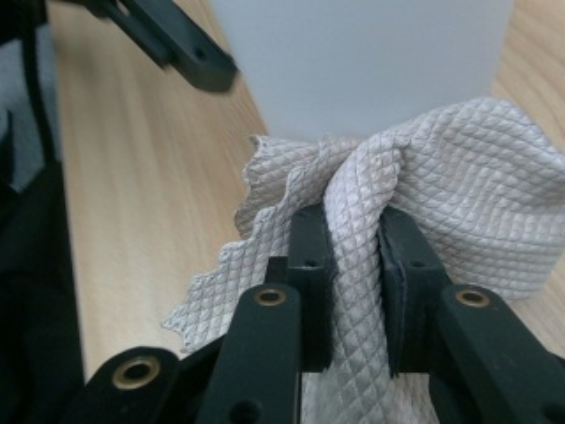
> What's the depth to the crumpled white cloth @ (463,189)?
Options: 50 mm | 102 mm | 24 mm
102 mm
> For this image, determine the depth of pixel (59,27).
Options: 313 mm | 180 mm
313 mm
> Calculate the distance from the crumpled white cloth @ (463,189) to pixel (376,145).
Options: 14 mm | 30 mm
30 mm
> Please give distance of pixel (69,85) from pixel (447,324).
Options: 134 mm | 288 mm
288 mm
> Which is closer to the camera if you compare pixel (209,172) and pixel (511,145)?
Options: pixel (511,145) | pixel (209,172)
pixel (511,145)
